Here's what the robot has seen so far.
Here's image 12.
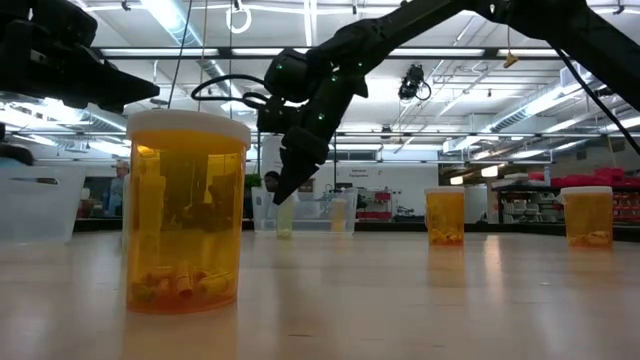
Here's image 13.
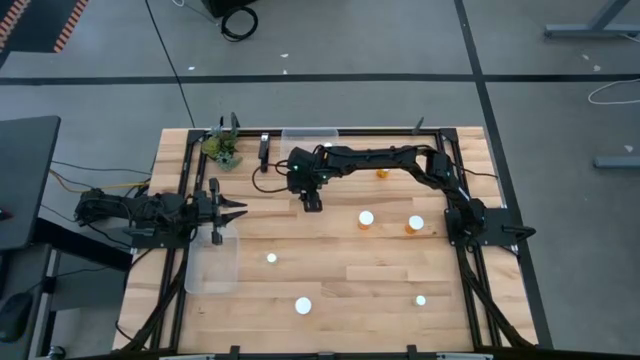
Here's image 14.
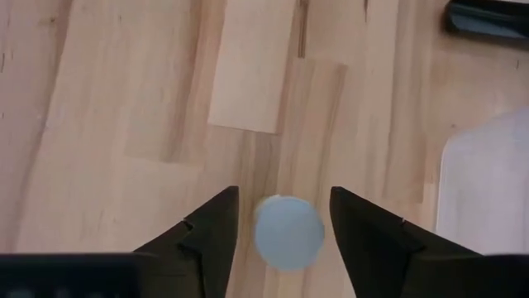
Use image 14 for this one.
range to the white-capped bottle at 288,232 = 98 millimetres
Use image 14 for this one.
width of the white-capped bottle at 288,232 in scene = 26 millimetres
